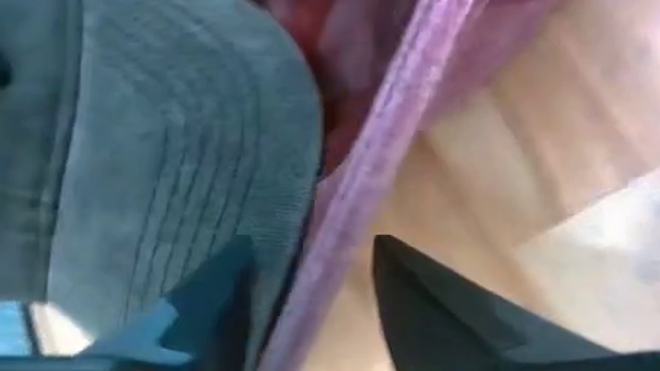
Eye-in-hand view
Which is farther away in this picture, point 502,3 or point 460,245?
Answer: Point 460,245
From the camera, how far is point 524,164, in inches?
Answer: 4.2 inches
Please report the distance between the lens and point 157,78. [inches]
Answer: 4.7 inches
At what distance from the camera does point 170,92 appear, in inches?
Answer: 4.7 inches
